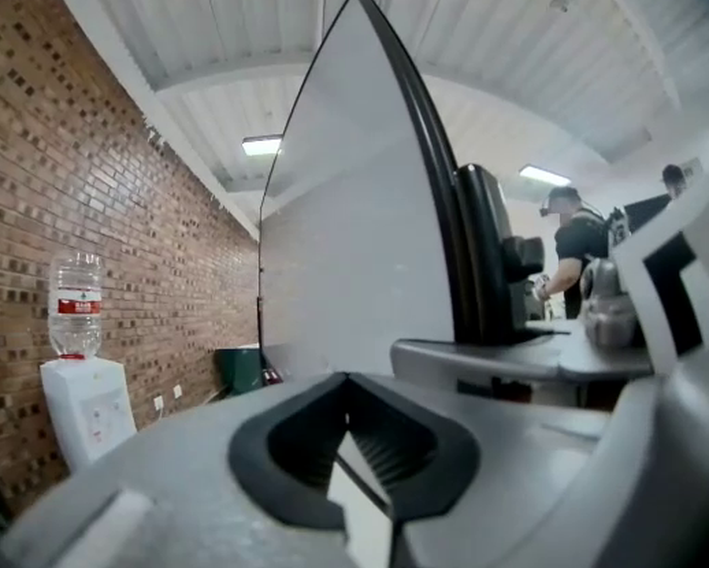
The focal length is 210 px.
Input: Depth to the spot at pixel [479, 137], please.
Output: Close to 1.79 m.
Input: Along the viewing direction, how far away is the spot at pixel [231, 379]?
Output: The camera is 1.70 m from the spot at pixel [231, 379].
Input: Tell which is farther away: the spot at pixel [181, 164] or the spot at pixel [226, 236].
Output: The spot at pixel [226, 236] sits farther back.
